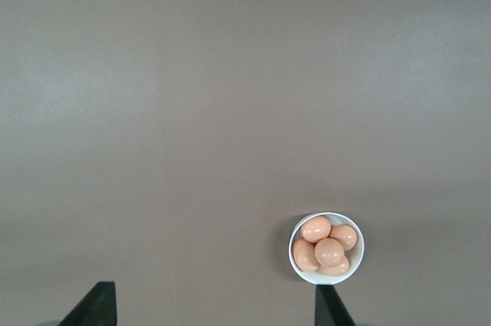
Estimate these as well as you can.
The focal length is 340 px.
From the spot where the gripper fingertips meet, where is the brown egg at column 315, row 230? I want three numbers in cm, along the camera axes x right, y down, z forward.
(12.7, 3.7, 36.3)
